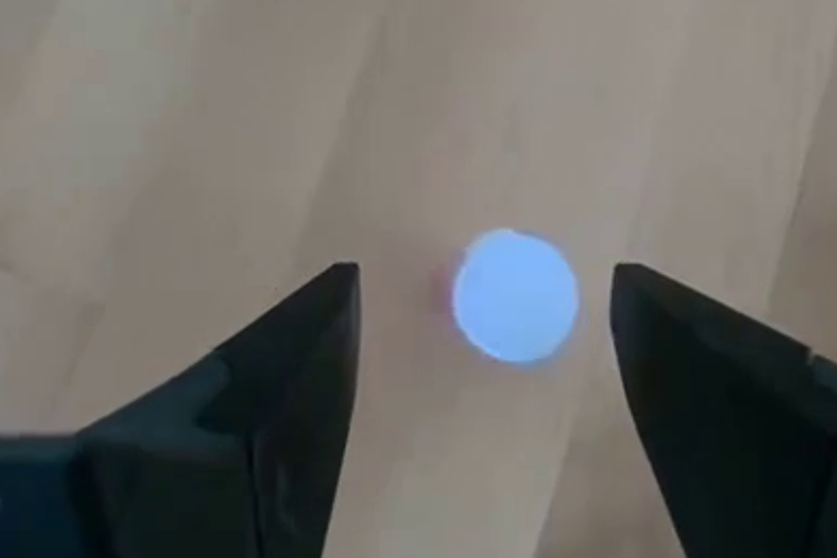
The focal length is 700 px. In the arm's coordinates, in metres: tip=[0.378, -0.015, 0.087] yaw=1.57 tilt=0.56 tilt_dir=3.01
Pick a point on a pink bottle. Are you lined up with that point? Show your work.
Pink bottle: pixel (511, 297)
Where the gripper would land: (448, 316)
Gap right in the picture ≈ 0.013 m
Gap up in the picture ≈ 0.004 m
Picture right, in the arm's axes = (cos(yaw), sin(yaw)) = (cos(1.57), sin(1.57)) = (0.001, 1.000)
Picture up, in the arm's axes = (-sin(yaw), cos(yaw)) = (-1.000, 0.001)
Move = gap right × picture right + gap up × picture up = 0.013 × (0.001, 1.000) + 0.004 × (-1.000, 0.001) = (-0.004, 0.013) m
Target = tip + move = (0.378, -0.015) + (-0.004, 0.013) = (0.374, -0.002) m
Length of the move = √((-0.004)² + 0.013²) = 0.014 m
Lined up (within 0.02 m)? 0.014 < 0.02, so yes
